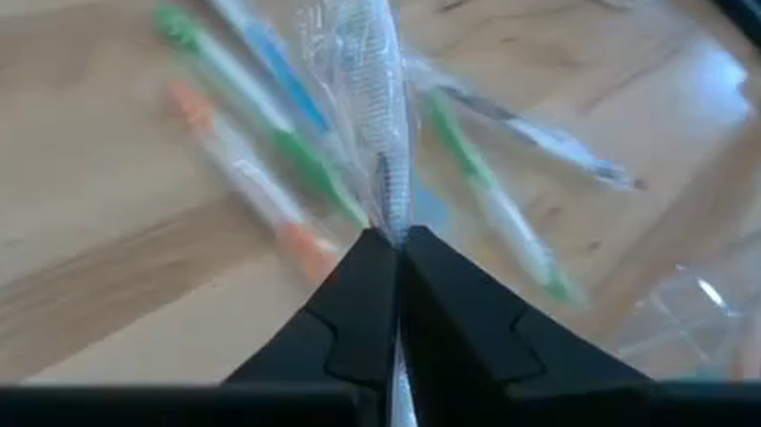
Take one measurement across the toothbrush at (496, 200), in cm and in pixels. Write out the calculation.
True size: about 12.2 cm
Edge pixels: (425, 99), (567, 302)
Size in pixels = sqrt((567 - 425)^2 + (302 - 99)^2) = 248 px
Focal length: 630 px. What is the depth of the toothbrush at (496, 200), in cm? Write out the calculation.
Depth = focal length * true size / size in pixels = 630 * 12.2 / 248 = 31.0 cm
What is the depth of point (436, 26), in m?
0.380
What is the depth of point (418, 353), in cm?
8.7
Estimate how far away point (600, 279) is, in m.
0.325
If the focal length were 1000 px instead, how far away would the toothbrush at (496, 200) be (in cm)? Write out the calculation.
Depth = focal length * true size / size in pixels = 1000 * 12.2 / 248 = 49.2 cm
